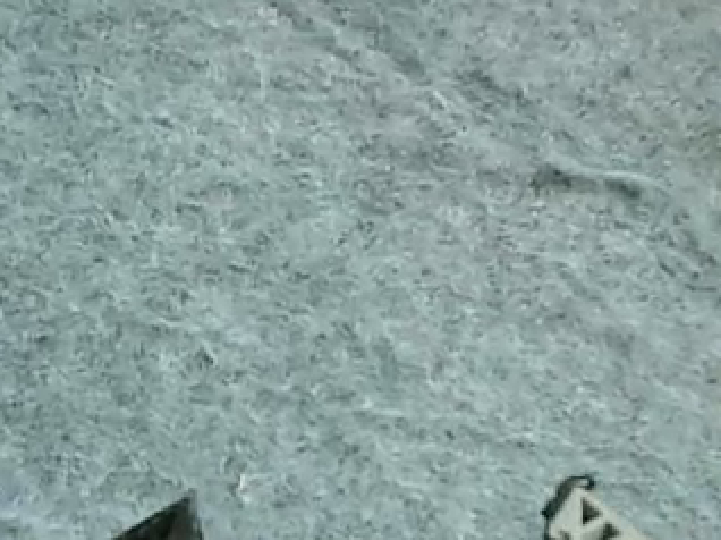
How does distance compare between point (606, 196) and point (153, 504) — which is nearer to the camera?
point (153, 504)

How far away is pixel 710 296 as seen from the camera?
193mm

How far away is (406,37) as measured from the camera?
195 mm

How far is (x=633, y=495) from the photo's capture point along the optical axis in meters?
0.183

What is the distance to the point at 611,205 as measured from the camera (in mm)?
194

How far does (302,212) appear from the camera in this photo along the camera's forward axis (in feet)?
0.607

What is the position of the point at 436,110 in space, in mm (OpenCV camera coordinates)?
(13, -29, 193)

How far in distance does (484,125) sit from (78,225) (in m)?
0.076

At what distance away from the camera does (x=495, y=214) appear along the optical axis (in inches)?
7.49

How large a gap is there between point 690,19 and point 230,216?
9.4cm

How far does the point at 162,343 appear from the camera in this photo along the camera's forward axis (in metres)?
0.176

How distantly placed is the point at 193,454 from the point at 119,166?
0.174ft

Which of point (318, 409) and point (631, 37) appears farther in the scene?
point (631, 37)

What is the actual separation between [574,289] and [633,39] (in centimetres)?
4.9

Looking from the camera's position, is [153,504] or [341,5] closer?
[153,504]

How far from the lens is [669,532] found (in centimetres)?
18.2

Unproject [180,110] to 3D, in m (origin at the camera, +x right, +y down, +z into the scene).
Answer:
(-0.032, -0.029, 0.186)

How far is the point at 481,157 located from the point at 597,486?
62mm

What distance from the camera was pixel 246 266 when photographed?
0.595ft

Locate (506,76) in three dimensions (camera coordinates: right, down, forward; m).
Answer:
(0.026, -0.035, 0.196)

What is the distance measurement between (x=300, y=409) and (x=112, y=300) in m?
0.038
